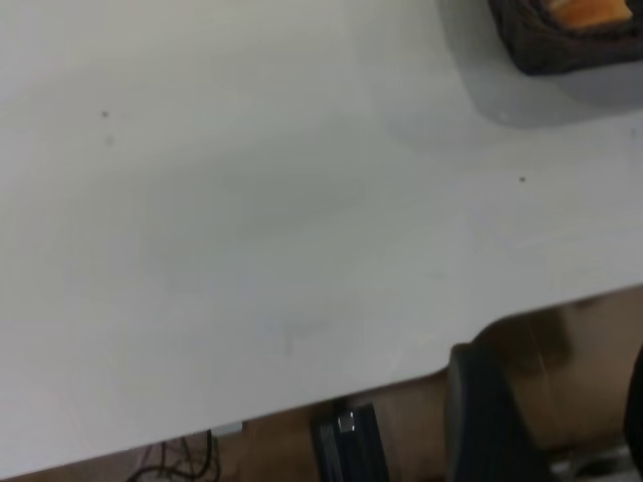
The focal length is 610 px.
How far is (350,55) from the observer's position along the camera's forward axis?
45.9cm

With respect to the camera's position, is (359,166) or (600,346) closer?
(359,166)

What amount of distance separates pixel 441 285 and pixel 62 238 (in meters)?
0.26

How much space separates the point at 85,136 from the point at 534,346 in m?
0.86

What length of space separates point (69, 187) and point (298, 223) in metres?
0.16

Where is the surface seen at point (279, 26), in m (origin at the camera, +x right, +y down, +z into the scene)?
(-0.036, -0.167, 0.464)

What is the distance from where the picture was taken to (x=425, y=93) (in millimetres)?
451

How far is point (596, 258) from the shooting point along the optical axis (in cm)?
42.1

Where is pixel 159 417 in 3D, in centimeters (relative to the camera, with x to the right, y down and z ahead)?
(-10.9, 10.9, 39.9)

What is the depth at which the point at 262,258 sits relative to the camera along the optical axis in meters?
0.42

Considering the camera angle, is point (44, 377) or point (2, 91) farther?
point (2, 91)

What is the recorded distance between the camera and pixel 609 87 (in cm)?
45.1

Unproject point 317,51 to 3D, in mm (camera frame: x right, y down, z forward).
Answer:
(-8, -147, 459)

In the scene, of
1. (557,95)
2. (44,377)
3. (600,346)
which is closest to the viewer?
(44,377)

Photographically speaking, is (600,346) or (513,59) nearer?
(513,59)

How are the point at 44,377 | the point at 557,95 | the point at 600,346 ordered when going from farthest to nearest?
the point at 600,346 > the point at 557,95 > the point at 44,377

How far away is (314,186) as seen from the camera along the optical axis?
43.5 centimetres

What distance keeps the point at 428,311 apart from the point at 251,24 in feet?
0.82

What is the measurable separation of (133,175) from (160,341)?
0.395ft

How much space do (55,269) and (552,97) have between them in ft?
1.21

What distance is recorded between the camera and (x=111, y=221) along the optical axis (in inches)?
16.93

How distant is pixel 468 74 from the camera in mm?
454

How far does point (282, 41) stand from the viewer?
0.46 m
